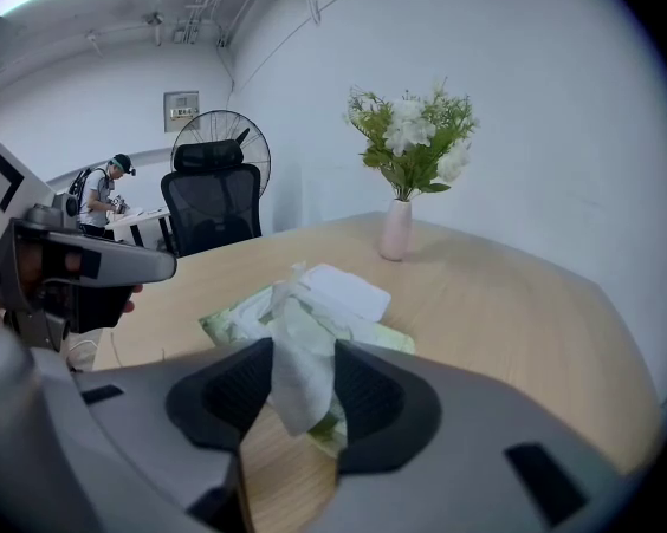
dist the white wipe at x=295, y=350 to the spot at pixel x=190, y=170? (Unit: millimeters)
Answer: about 1005 millimetres
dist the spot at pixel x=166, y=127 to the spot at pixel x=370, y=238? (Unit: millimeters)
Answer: about 2718 millimetres
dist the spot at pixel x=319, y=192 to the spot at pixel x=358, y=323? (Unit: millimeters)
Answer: about 1139 millimetres
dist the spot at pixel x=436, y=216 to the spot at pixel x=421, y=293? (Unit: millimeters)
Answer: about 557 millimetres
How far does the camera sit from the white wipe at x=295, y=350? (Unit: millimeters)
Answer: about 104 millimetres
